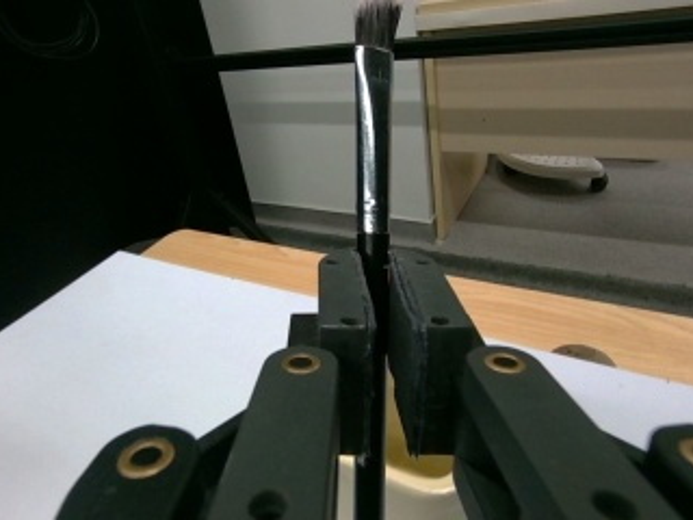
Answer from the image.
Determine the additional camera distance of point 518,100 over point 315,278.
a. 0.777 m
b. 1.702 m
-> a
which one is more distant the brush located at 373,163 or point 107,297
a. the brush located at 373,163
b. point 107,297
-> b
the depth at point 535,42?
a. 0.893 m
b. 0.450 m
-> a
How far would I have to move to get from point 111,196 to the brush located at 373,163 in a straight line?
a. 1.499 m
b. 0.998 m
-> a
